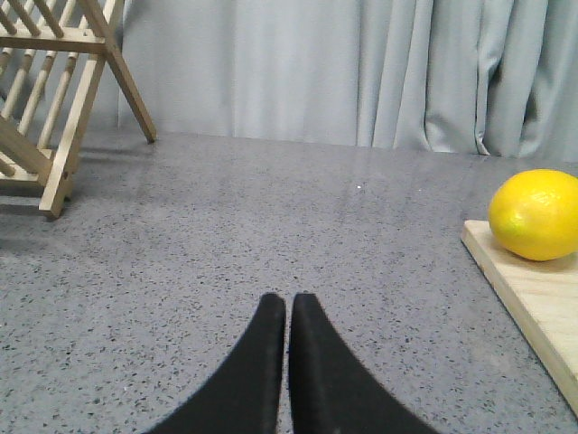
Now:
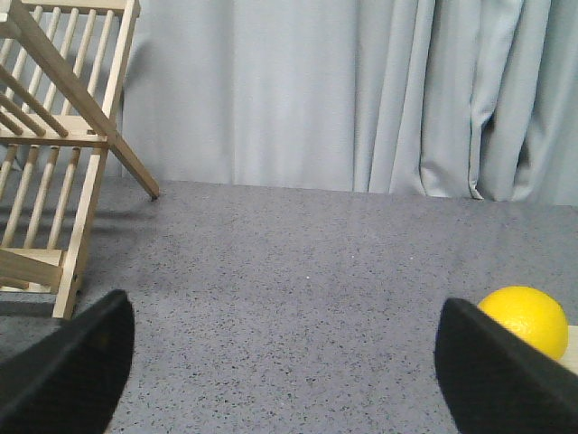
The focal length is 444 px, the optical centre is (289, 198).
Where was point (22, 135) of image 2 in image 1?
[16, 34]
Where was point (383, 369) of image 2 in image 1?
[396, 263]
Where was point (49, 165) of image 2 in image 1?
[42, 72]
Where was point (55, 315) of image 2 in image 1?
[42, 207]
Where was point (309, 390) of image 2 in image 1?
[317, 274]
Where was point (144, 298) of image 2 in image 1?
[139, 206]
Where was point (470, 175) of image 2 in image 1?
[476, 128]
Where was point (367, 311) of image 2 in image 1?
[376, 223]
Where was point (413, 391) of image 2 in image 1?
[429, 279]
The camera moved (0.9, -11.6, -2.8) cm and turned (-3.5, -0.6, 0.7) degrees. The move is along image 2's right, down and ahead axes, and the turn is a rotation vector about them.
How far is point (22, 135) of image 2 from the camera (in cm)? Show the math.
Match in image 1: (16, 34)
Lens distortion: small
Without the rotation = (16, 34) rotated by (3.5, 0.6, -0.7) degrees = (14, 7)
Parallax in y = 7 - 135 = -128 px
Pixels from centre = 7 - 198 = -191 px
Depth = (focal length · move down - pixels from centre · move ahead) / parallax = (444 · (-11.6) - (-191) · (-2.8)) / (-128) = (-5150.4 - 534.8) / (-128) = -5685.2 / (-128) = 44.4 cm
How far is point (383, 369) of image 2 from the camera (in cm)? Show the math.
Match in image 1: (396, 263)
Lens distortion: small
Without the rotation = (396, 263) rotated by (3.5, 0.6, -0.7) degrees = (401, 234)
Parallax in y = 234 - 369 = -135 px
Pixels from centre = 234 - 198 = 36 px
Depth = (focal length · move down - pixels from centre · move ahead) / parallax = (444 · (-11.6) - 36 · (-2.8)) / (-135) = (-5150.4 - (-100.8)) / (-135) = -5049.6 / (-135) = 37.4 cm
